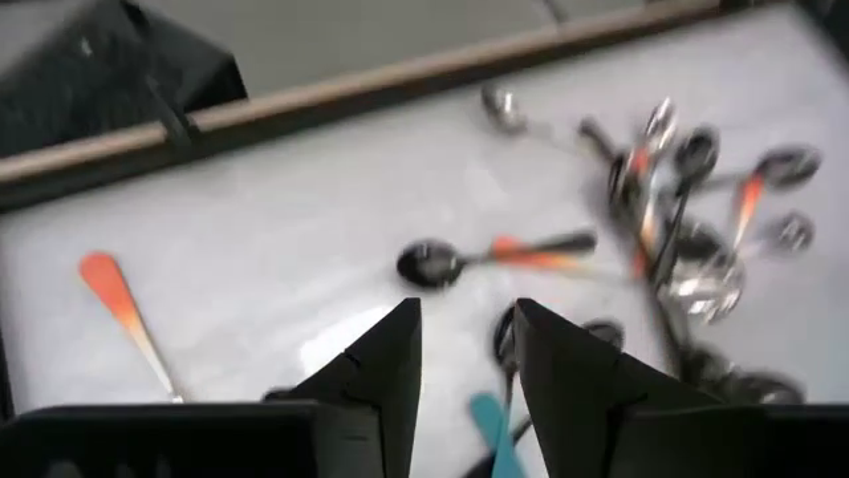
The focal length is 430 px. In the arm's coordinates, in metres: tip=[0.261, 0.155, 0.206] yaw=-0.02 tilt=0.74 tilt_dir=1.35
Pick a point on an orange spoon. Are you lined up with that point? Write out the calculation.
Orange spoon: at (98, 266)
Where the gripper would land if lowered straight down: (391, 377)
Offset right in the image: about -0.214 m
Offset up in the image: about 0.075 m
Image right, in the arm's axes = (cos(yaw), sin(yaw)) = (cos(-0.02), sin(-0.02)) = (1.000, -0.020)
Image up, in the arm's axes = (-sin(yaw), cos(yaw)) = (0.020, 1.000)
Move = offset right * image right + offset up * image up = -0.214 * (1.000, -0.020) + 0.075 * (0.020, 1.000) = (-0.212, 0.079) m
New position = tip + move = (0.261, 0.155) + (-0.212, 0.079) = (0.049, 0.234) m
Length of the move = sqrt((-0.212)^2 + 0.079^2) = 0.226 m
Lined up (within 0.02 m)? 0.226 >= 0.02, so no
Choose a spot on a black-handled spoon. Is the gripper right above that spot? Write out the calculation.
Black-handled spoon: at (431, 264)
Where the gripper would land if lowered straight down: (391, 377)
Offset right in the image: about 0.026 m
Offset up in the image: about 0.081 m
Image right, in the arm's axes = (cos(yaw), sin(yaw)) = (cos(-0.02), sin(-0.02)) = (1.000, -0.020)
Image up, in the arm's axes = (-sin(yaw), cos(yaw)) = (0.020, 1.000)
Move = offset right * image right + offset up * image up = 0.026 * (1.000, -0.020) + 0.081 * (0.020, 1.000) = (0.028, 0.080) m
New position = tip + move = (0.261, 0.155) + (0.028, 0.080) = (0.289, 0.235) m
Length of the move = sqrt(0.028^2 + 0.080^2) = 0.085 m
Lined up (within 0.02 m)? 0.085 >= 0.02, so no
